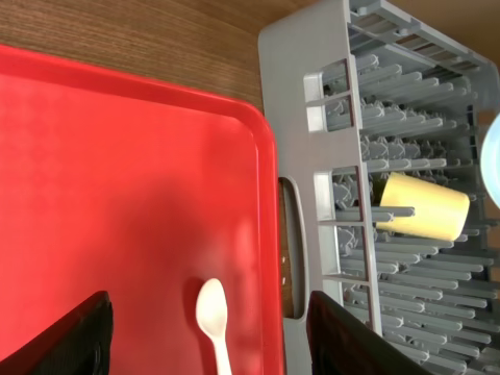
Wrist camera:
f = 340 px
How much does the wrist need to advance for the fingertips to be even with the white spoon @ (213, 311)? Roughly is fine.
6 inches.
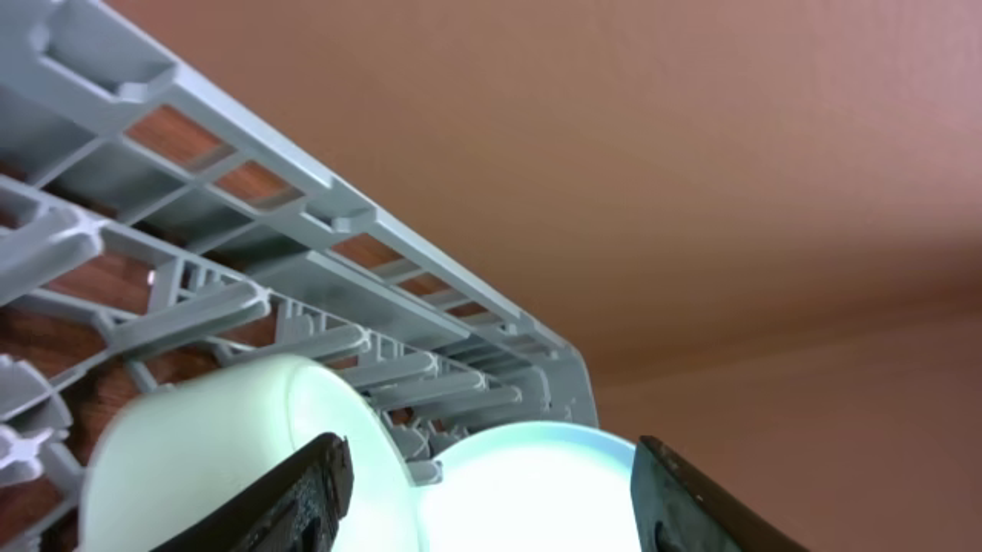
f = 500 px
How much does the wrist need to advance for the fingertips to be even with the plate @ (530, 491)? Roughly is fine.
5 inches.
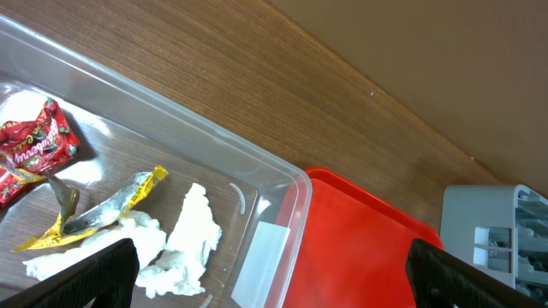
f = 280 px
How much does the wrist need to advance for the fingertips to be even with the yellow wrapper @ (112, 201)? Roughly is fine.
5 inches.
